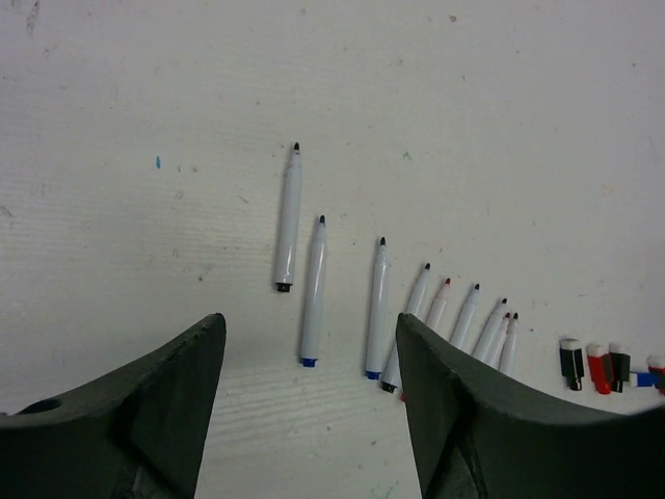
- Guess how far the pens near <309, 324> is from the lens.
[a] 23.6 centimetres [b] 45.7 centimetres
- a
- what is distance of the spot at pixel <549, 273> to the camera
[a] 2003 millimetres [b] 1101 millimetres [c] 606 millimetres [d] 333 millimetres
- d
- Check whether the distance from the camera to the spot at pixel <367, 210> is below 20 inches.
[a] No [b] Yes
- b
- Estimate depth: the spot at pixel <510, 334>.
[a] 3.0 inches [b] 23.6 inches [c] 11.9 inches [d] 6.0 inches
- c
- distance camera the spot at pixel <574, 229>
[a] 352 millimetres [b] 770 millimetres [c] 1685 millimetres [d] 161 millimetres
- a
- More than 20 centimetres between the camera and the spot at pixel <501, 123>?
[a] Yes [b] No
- a
